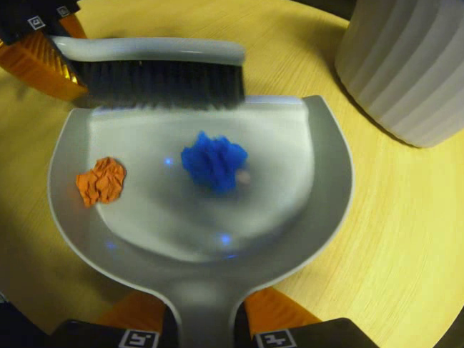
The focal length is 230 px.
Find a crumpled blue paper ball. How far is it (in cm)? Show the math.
Location: (214, 159)
Edges: (186, 148), (237, 174)
Size in pixels = √((237 - 186)² + (174 - 148)²) = 57 px
Actual size ≈ 4.2 cm
Depth = focal length · actual size / size in pixels = 230 · 4.2 / 57 = 16.9 cm
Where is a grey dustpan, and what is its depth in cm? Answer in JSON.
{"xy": [204, 234], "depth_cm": 14.5}
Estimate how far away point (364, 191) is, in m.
0.15
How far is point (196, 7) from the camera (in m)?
0.27
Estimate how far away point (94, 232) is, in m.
0.14
